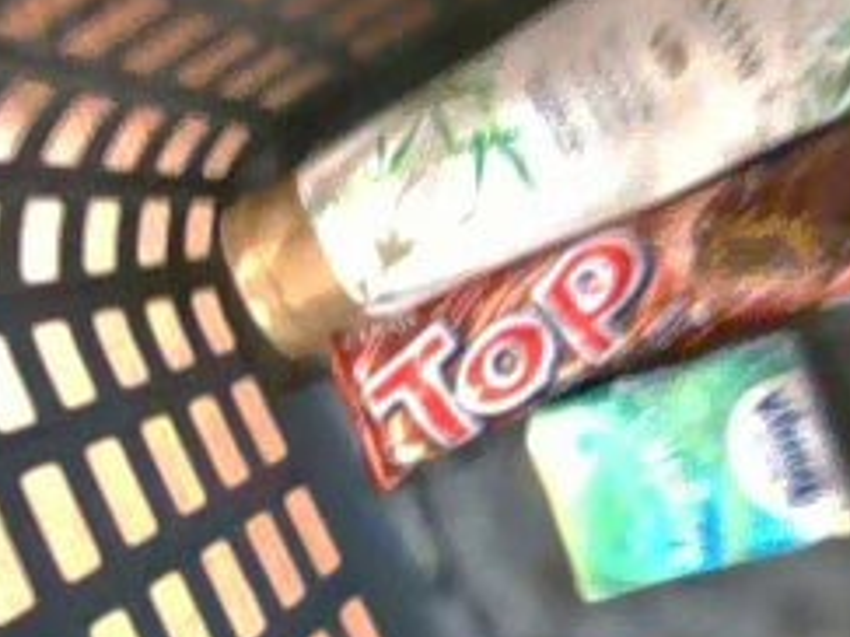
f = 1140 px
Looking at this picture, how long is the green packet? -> 7.3 cm
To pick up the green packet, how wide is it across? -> 5.1 cm
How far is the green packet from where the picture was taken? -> 29.1 cm
